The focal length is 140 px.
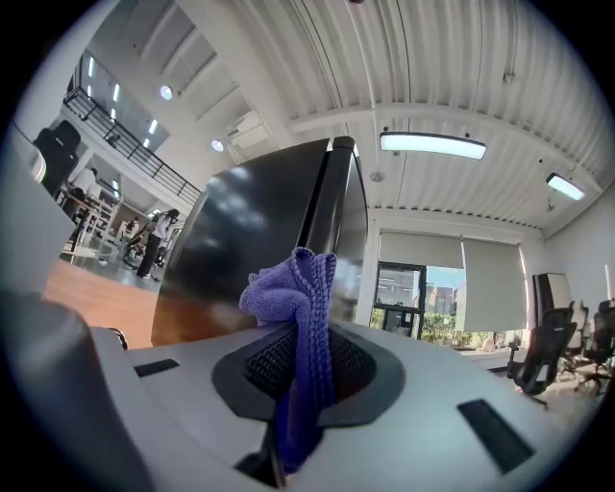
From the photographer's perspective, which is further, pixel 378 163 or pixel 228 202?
pixel 378 163

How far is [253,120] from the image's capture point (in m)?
3.575

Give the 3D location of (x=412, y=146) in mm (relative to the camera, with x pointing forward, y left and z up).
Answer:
(1154, -1050, 1063)

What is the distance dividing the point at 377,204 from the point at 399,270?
1.377m

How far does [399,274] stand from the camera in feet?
8.332

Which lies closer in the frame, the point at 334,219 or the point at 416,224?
the point at 334,219

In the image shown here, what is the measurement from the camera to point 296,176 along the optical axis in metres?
0.187

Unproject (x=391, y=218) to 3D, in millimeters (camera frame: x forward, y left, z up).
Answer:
(2654, -1579, 588)

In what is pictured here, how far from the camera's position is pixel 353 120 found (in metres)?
1.209

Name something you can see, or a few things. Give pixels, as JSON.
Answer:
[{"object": "blue-purple cloth", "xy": [303, 299]}]

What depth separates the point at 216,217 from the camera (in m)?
0.231

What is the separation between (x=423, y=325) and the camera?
81.33 inches

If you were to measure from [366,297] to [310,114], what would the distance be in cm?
289.3

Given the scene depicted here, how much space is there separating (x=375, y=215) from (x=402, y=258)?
1.018m

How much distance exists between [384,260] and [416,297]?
3.046 feet

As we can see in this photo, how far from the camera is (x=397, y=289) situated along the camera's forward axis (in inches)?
97.51

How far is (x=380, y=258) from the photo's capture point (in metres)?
2.729
